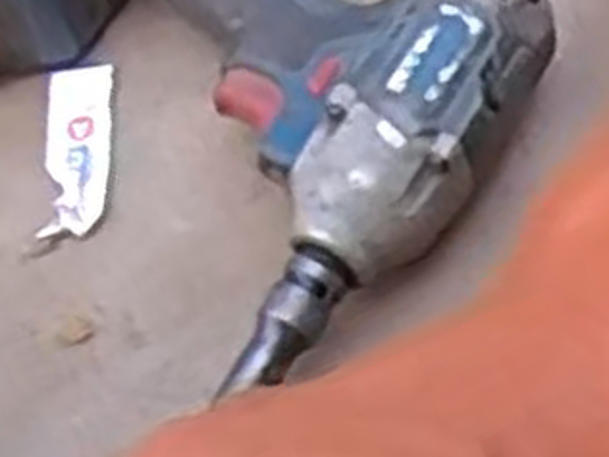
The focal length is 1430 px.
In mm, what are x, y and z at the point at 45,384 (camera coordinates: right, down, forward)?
(-89, 54, 504)

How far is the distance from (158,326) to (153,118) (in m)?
0.085

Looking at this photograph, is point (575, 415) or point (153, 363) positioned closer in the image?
point (575, 415)

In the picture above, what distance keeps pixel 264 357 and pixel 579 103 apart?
0.169 meters

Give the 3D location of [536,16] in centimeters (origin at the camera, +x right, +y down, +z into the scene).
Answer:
(8.4, -7.6, 50.9)

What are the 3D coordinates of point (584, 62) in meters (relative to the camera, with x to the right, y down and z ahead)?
(0.110, -0.065, 0.556)

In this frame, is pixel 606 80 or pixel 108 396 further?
pixel 606 80

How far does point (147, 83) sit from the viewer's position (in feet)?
1.842

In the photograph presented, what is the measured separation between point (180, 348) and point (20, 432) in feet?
0.200

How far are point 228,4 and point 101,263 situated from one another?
105mm

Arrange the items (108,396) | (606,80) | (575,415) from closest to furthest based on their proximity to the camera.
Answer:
(575,415)
(108,396)
(606,80)

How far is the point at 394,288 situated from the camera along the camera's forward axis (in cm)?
50.1

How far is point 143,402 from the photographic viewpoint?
498mm

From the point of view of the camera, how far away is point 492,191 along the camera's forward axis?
52.1 centimetres

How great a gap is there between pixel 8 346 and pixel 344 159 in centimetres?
13.8

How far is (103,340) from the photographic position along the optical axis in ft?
1.679

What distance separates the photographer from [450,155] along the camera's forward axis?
481 mm

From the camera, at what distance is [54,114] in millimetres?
557

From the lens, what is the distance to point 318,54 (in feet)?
1.676

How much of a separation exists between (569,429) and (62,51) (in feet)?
1.307

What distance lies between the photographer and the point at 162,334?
1.690 ft

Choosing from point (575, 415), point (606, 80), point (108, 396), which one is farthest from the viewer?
point (606, 80)

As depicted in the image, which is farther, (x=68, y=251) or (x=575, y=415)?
(x=68, y=251)
